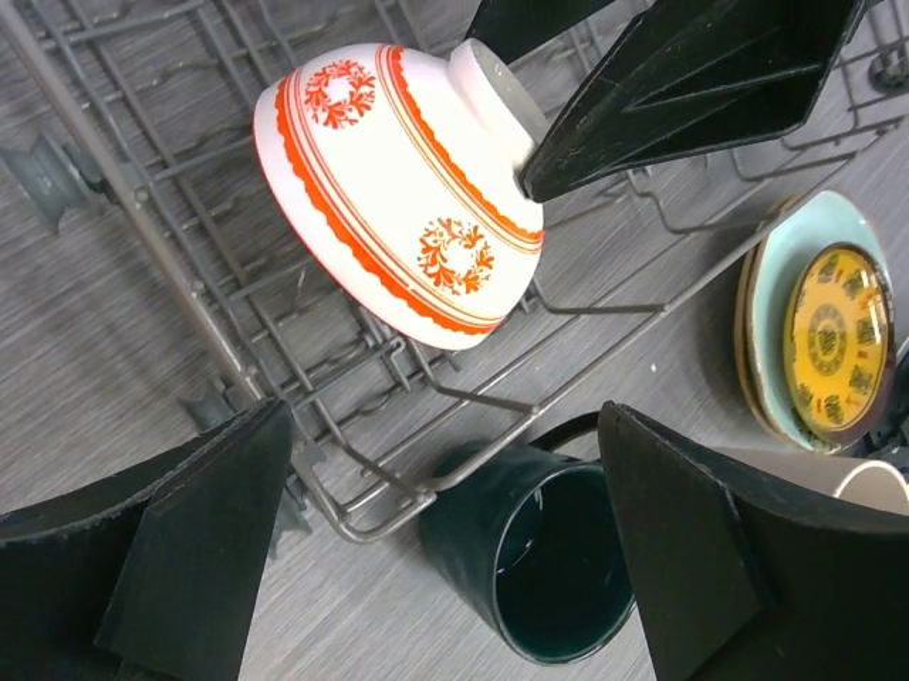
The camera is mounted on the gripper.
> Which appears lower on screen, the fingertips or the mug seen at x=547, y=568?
The mug seen at x=547, y=568 is lower in the camera image.
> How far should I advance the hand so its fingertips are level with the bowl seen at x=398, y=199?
Still 44 mm.
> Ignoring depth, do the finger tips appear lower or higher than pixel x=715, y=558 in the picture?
In the picture, the finger tips appear higher than pixel x=715, y=558.
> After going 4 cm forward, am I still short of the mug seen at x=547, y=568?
No
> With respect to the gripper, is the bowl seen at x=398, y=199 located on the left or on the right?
Hmm, left.
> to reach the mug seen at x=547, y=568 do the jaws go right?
Yes
